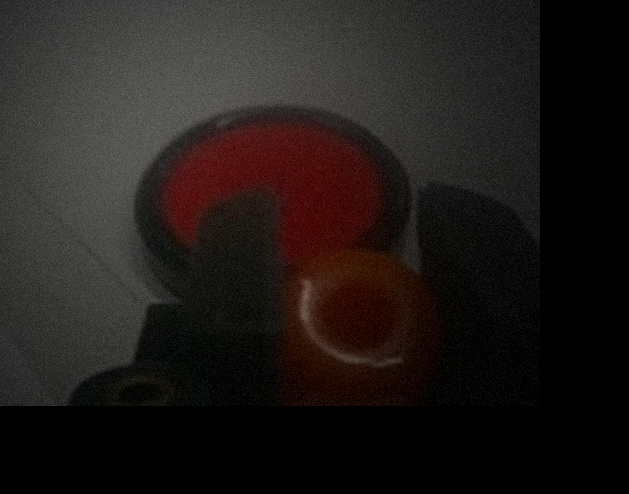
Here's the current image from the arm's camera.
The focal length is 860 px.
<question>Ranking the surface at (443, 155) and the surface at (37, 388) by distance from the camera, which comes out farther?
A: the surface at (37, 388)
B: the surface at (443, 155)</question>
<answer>B: the surface at (443, 155)</answer>
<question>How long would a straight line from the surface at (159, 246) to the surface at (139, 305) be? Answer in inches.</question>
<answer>0.6 inches</answer>
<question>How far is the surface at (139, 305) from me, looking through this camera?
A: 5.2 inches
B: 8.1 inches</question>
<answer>B: 8.1 inches</answer>
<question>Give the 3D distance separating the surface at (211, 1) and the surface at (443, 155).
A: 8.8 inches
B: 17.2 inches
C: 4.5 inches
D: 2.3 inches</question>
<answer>C: 4.5 inches</answer>
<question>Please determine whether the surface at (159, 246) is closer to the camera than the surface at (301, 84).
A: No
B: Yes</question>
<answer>B: Yes</answer>
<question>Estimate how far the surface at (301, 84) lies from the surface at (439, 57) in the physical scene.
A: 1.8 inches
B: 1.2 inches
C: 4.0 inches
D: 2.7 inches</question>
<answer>A: 1.8 inches</answer>
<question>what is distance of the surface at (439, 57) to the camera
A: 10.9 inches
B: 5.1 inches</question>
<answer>A: 10.9 inches</answer>
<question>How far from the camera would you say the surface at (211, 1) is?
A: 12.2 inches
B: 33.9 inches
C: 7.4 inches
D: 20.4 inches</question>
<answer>A: 12.2 inches</answer>
